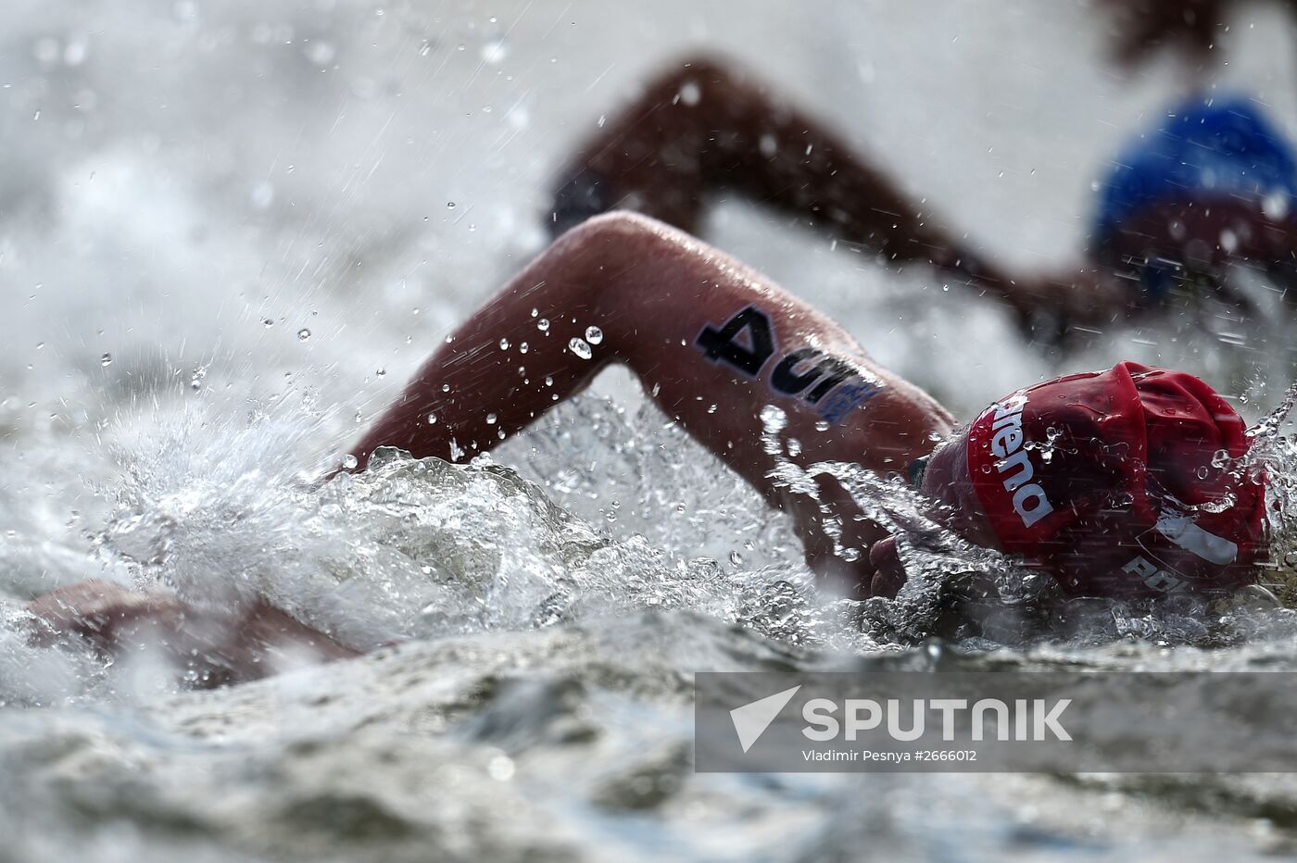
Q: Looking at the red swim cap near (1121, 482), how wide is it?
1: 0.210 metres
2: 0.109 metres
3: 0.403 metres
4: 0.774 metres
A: 1
